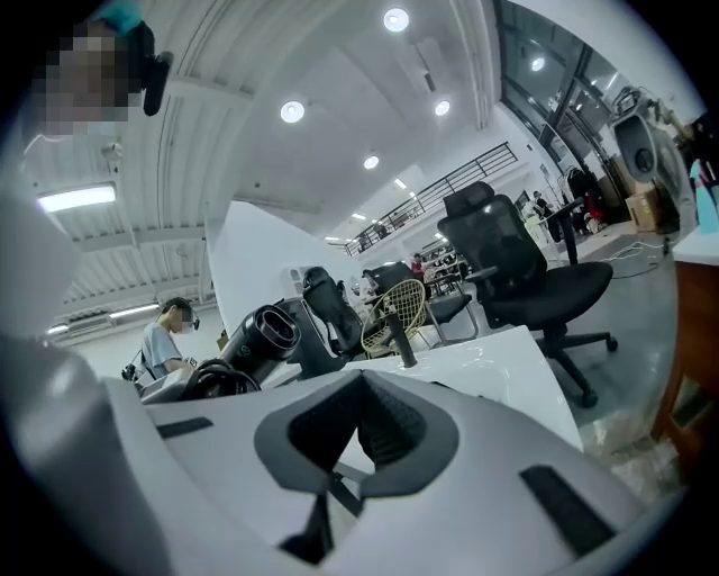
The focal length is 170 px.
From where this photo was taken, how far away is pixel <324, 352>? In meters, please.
~1.856 meters.
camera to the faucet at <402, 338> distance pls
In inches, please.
~20.3 inches.
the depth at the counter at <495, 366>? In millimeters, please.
~310 millimeters.
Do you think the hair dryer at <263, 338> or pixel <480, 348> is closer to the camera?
The hair dryer at <263, 338>.
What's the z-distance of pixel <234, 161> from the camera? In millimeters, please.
~1191 millimeters.
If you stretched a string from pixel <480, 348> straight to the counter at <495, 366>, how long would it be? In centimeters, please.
~9.1 centimeters.
